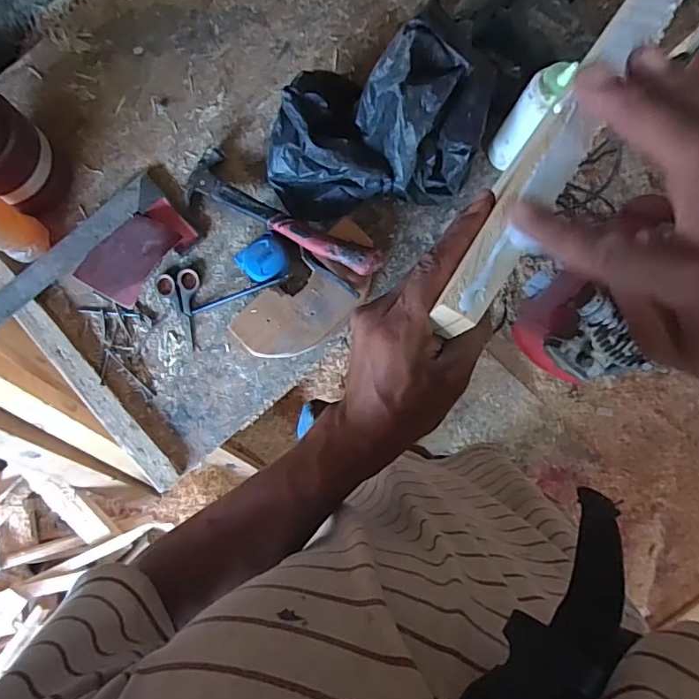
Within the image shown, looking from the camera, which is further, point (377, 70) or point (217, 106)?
point (217, 106)

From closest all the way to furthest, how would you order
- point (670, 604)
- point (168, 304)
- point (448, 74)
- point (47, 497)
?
point (448, 74)
point (168, 304)
point (47, 497)
point (670, 604)

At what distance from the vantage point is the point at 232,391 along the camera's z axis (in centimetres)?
65.9

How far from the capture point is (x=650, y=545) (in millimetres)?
1451

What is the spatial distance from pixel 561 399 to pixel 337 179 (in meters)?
1.117

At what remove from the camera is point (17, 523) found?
1.131 metres

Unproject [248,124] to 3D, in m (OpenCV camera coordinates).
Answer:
(-0.141, -0.310, 0.691)

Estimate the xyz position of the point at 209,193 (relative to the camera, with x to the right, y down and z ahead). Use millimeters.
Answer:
(-187, -207, 661)

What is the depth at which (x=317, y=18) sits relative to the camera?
0.709 meters

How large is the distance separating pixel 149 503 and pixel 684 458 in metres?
1.461

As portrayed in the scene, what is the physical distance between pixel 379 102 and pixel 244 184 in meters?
0.207

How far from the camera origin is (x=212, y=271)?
2.203ft

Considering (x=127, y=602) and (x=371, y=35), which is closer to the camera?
(x=127, y=602)

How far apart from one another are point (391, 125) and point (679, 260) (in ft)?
1.526

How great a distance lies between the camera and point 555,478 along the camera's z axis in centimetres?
145.9

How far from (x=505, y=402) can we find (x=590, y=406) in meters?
0.243

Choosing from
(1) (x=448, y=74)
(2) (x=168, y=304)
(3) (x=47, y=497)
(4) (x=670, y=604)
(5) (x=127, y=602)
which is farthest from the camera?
(4) (x=670, y=604)

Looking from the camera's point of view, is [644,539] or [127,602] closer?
[127,602]

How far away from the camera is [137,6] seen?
0.697 meters

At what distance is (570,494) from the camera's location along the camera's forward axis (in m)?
1.447

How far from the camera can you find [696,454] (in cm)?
148.2

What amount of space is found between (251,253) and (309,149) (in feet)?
0.476

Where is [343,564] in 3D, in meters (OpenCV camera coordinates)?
(-0.004, 0.103, 0.240)
